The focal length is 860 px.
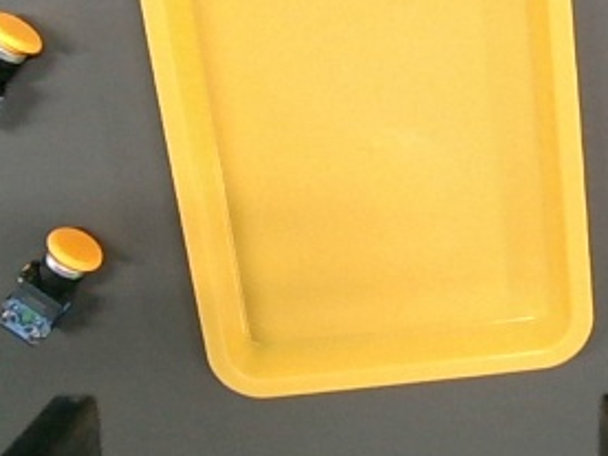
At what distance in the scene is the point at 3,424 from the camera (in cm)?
68.3

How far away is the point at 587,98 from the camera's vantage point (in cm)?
55.1

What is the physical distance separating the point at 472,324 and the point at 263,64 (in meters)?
0.236

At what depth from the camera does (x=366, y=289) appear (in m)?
0.613

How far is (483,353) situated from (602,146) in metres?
0.165

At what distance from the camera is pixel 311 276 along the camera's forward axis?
614mm

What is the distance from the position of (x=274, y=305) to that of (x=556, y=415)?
223 mm

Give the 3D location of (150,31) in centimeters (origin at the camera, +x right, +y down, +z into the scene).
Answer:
(-9.5, -12.3, 53.5)

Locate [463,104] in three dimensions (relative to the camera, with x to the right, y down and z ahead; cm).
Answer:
(10.7, -8.3, 56.0)

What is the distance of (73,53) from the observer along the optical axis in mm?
579

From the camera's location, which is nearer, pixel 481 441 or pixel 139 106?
pixel 139 106

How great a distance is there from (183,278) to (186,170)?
95 millimetres

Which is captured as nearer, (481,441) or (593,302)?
(593,302)

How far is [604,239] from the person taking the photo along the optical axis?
584 millimetres

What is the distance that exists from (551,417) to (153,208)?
328 mm

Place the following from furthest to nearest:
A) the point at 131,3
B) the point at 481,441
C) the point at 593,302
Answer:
the point at 481,441 → the point at 593,302 → the point at 131,3

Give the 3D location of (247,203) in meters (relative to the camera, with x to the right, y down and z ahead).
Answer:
(-0.038, -0.018, 0.599)

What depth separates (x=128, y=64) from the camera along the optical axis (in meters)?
0.577

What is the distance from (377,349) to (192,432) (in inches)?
6.25

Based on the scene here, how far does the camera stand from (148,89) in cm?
58.1

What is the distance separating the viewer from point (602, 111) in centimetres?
55.3

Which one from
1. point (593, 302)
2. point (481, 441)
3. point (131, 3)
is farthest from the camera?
point (481, 441)
